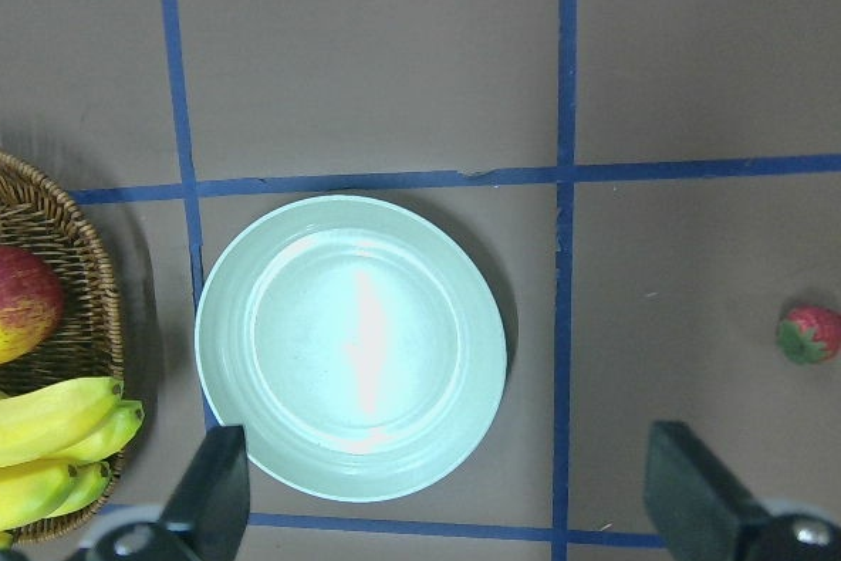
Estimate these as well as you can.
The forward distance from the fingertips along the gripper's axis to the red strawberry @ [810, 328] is 8.1 inches.
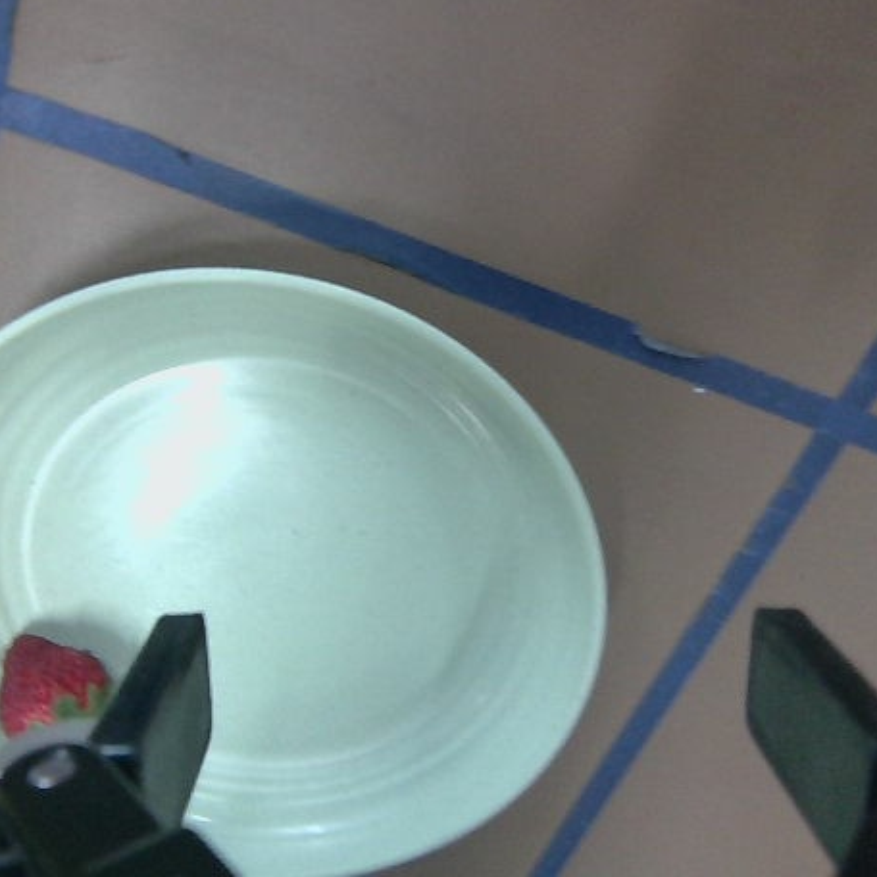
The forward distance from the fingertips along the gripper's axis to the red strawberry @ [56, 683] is 3.4 inches.
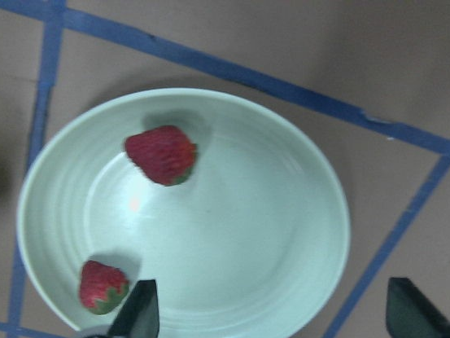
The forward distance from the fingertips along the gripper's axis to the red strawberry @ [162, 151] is 2.5 inches.
